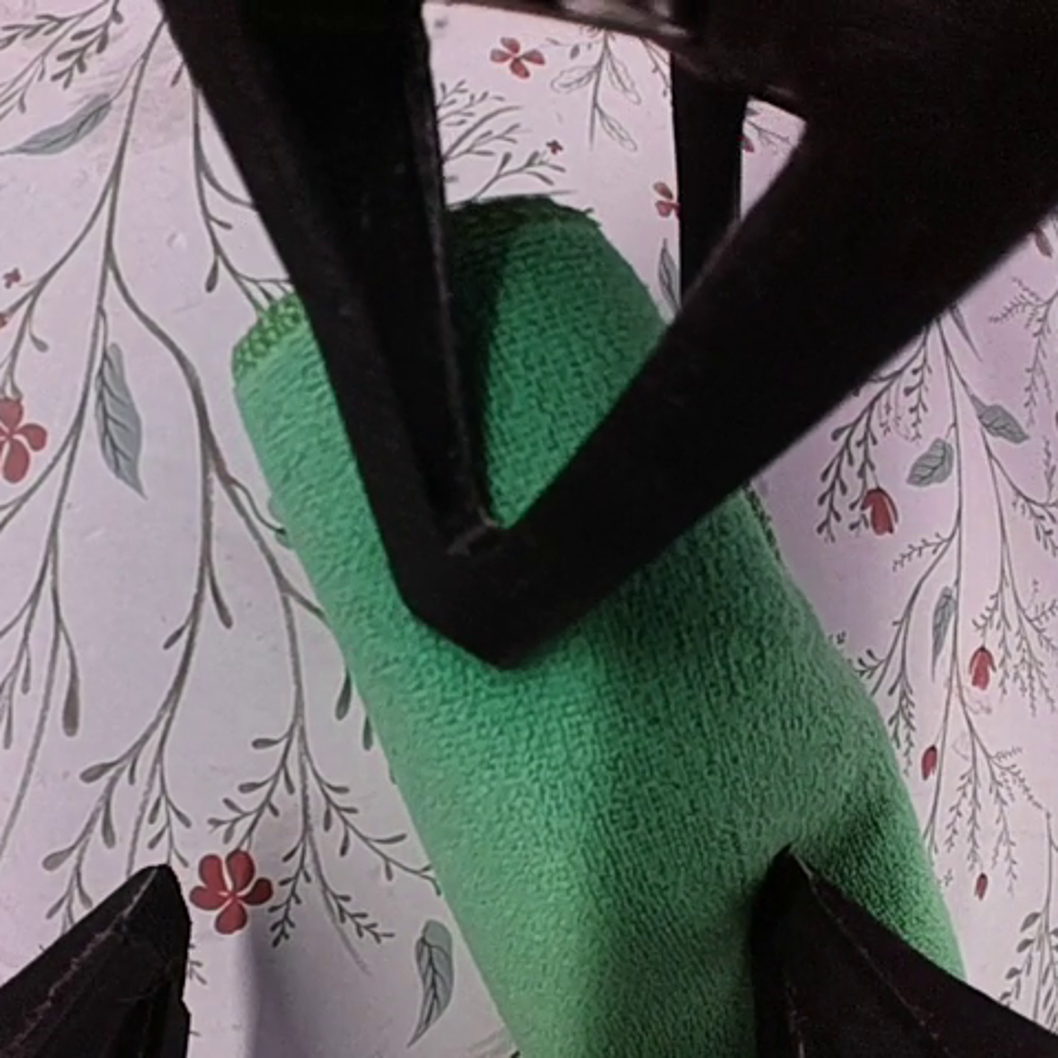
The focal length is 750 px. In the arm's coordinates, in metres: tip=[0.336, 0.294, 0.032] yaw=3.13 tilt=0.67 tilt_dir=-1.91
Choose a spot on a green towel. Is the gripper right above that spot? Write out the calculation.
Green towel: at (609, 792)
Spot straight below the gripper: (466, 908)
Gap right in the picture ≈ 0.012 m
Gap up in the picture ≈ 0.018 m
Picture right, in the arm's axes = (cos(yaw), sin(yaw)) = (cos(3.13), sin(3.13)) = (-1.000, 0.012)
Picture up, in the arm's axes = (-sin(yaw), cos(yaw)) = (-0.012, -1.000)
Move = gap right · picture right + gap up · picture up = 0.012 · (-1.000, 0.012) + 0.018 · (-0.012, -1.000) = (-0.012, -0.018) m
Goal = tip + move = (0.336, 0.294) + (-0.012, -0.018) = (0.324, 0.276) m
Length of the move = √((-0.012)² + (-0.018)²) = 0.022 m
Lined up (within 0.02 m)? 0.022 ≥ 0.02, so no
